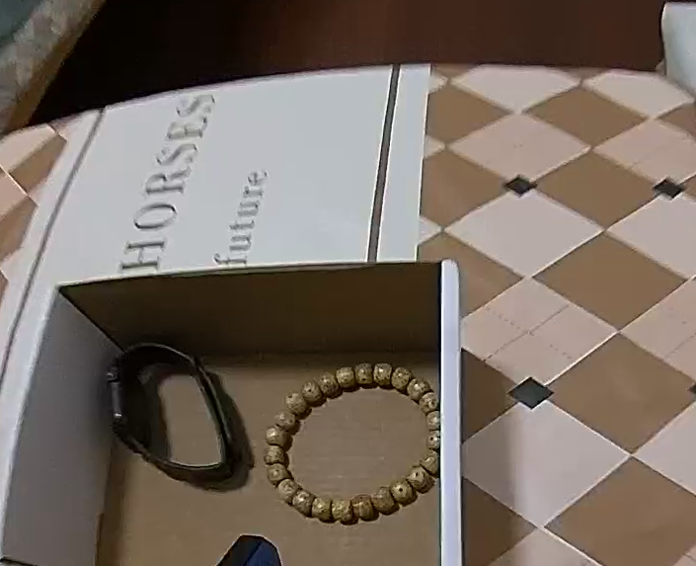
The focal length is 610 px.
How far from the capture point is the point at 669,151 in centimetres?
31.8

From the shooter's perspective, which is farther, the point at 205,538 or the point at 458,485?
the point at 205,538

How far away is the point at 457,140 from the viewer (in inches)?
13.67

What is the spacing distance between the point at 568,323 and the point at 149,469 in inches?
8.36

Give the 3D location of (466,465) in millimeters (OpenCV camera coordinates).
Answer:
(49, 77, 246)

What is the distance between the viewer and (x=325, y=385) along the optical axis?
0.27 metres

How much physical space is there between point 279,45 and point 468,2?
1.315 feet

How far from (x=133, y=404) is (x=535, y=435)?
0.607ft

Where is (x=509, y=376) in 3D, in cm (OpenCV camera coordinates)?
(7.2, 4.2, 26.3)

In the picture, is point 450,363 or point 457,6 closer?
point 450,363

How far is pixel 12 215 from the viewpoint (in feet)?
1.31

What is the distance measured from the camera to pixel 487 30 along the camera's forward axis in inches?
44.33

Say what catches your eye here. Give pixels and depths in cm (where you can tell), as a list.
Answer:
- wooden bead bracelet (350, 443)
- black watch band (167, 413)
- open cardboard box (34, 395): 23.2 cm
- table (595, 317): 27.0 cm

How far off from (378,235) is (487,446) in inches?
4.96

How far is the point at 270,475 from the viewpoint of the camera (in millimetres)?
256

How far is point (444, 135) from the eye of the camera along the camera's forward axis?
351 mm

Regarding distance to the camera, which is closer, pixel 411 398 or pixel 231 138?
pixel 411 398

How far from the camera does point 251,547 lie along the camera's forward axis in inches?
4.06
